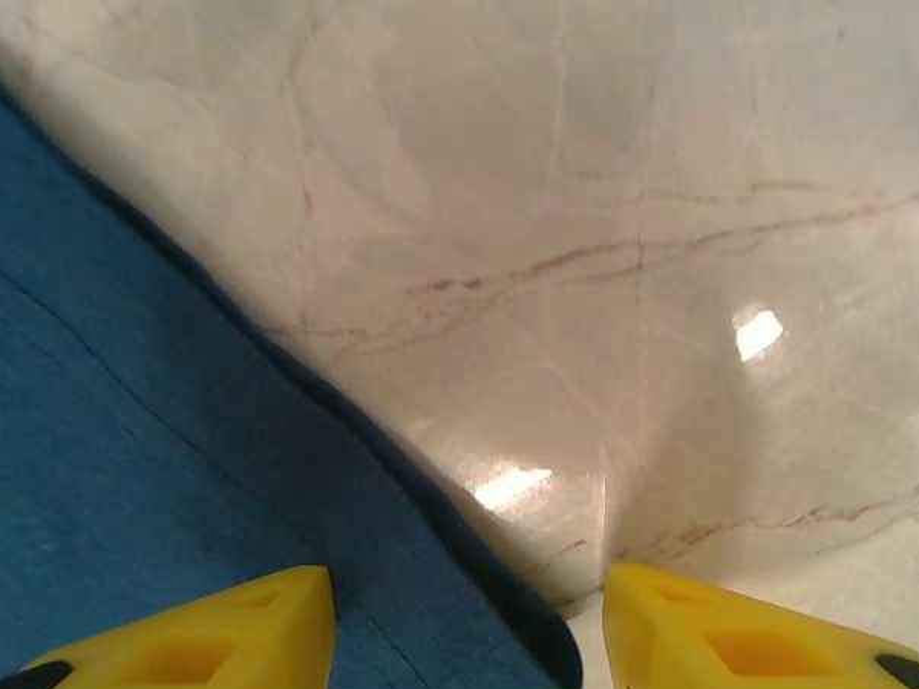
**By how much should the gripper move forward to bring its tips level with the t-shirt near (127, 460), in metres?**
0.009 m

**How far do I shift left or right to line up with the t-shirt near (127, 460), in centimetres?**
left 5.2 cm

